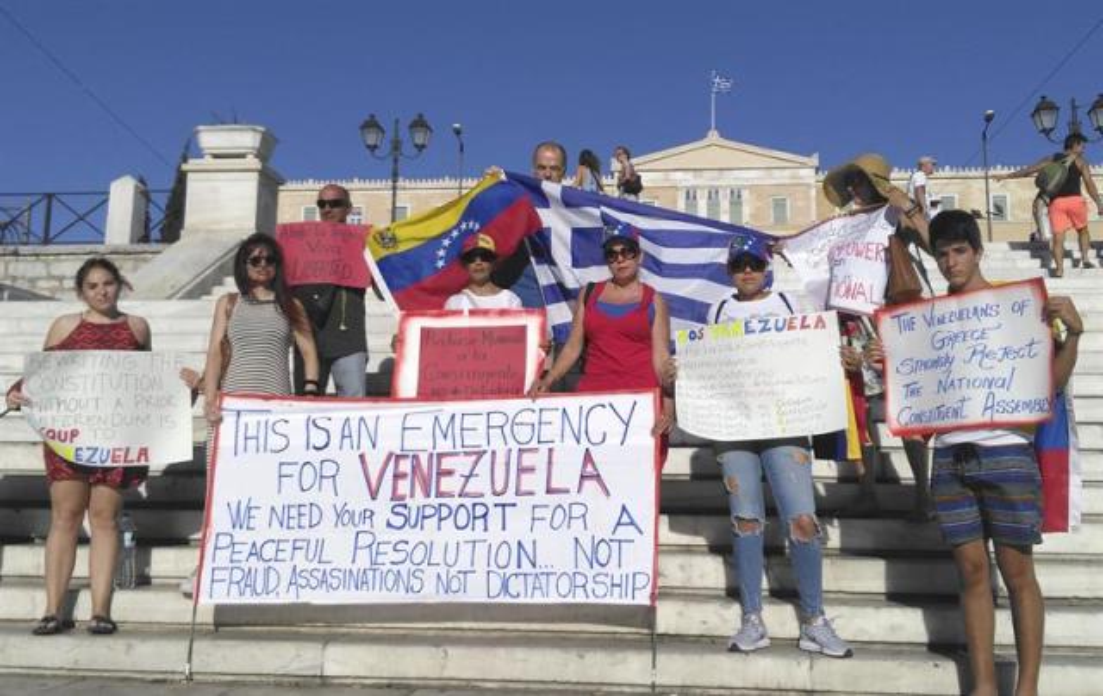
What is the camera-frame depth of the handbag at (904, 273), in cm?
500.8
